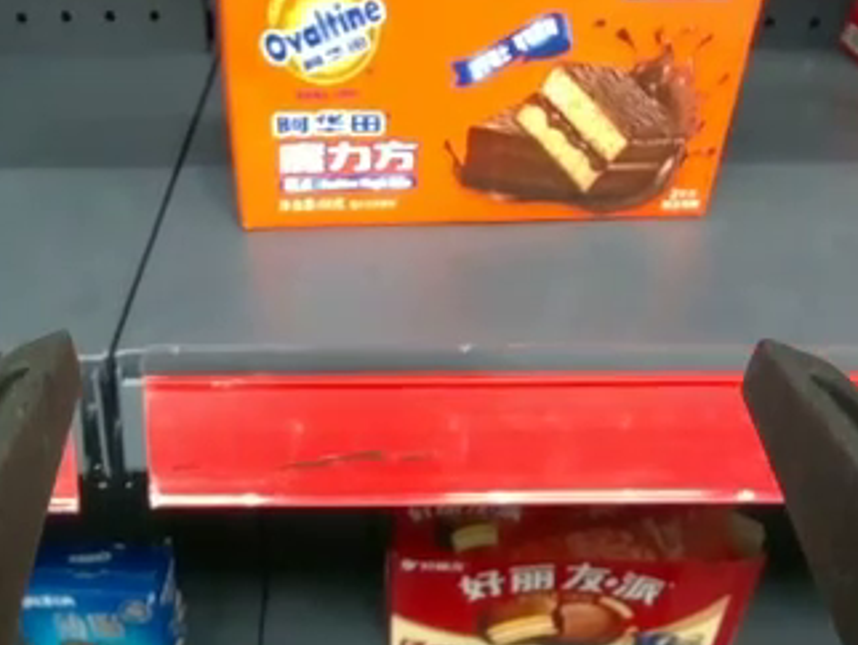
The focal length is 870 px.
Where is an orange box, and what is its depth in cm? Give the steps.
Pixel: (486, 59)
Opposite edges: (225, 70), (742, 70)
Apparent size = 742 - 225 = 517 px
Actual size ≈ 18.8 cm
Distance from the camera = focal length × actual size / apparent size = 870 × 18.8 / 517 = 31.6 cm
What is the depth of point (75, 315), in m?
0.288
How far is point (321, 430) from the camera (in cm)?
27.6
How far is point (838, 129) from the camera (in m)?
0.424
